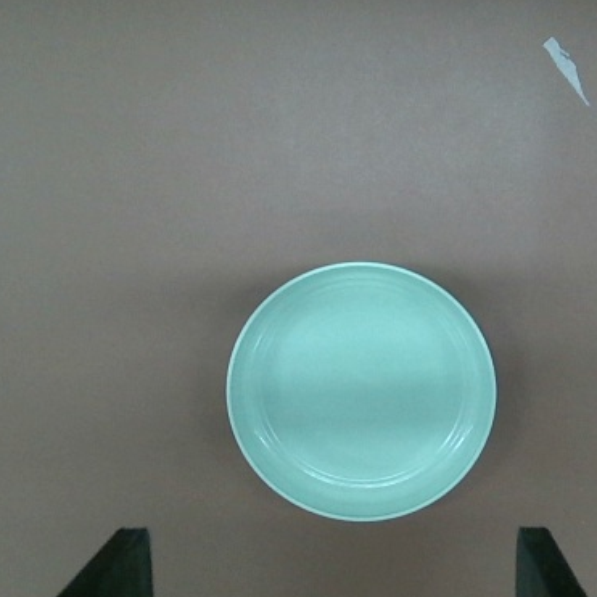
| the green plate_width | 19.8 cm |
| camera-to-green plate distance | 47.8 cm |
